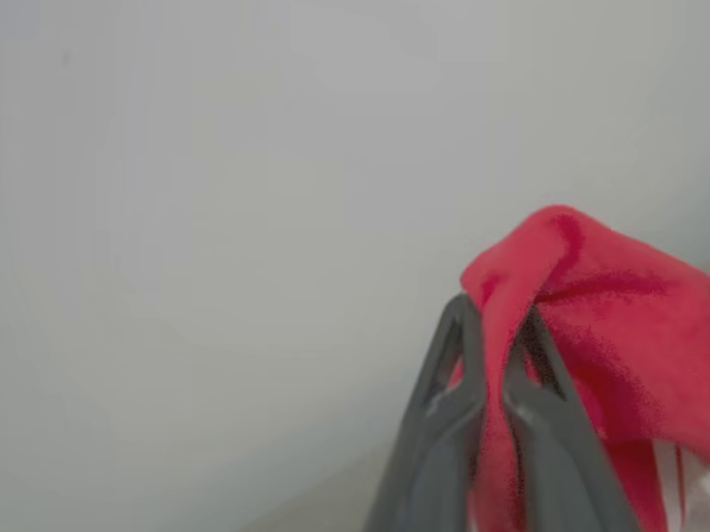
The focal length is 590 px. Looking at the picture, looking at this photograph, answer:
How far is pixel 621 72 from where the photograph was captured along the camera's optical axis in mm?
462

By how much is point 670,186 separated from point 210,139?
0.422 metres

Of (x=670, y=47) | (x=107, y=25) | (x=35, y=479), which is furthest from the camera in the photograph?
(x=35, y=479)

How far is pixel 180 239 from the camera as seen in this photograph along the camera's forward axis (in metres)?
0.477

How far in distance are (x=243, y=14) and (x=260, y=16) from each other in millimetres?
10

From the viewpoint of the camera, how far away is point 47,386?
1.724ft

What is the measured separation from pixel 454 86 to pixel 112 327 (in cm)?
32.4

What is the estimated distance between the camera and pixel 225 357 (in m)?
0.542

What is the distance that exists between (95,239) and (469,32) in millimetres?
310

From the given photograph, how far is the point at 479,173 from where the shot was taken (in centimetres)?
49.1

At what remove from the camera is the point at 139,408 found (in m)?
0.555

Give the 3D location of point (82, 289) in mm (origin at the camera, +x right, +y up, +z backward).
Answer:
(-195, -16, -485)

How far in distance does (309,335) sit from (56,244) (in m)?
0.201

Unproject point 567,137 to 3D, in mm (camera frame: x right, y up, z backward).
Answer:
(185, 113, -488)

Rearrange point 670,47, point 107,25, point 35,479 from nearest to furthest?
1. point 107,25
2. point 670,47
3. point 35,479

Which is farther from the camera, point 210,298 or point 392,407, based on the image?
point 392,407

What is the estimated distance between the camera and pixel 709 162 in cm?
52.9

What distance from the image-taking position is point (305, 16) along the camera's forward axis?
0.406 meters

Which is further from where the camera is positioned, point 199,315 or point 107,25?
point 199,315

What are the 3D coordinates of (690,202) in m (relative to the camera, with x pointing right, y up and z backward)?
(0.344, 0.064, -0.549)

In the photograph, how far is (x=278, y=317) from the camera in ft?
1.740

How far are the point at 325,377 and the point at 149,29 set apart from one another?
0.327 m

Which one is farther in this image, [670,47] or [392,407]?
[392,407]
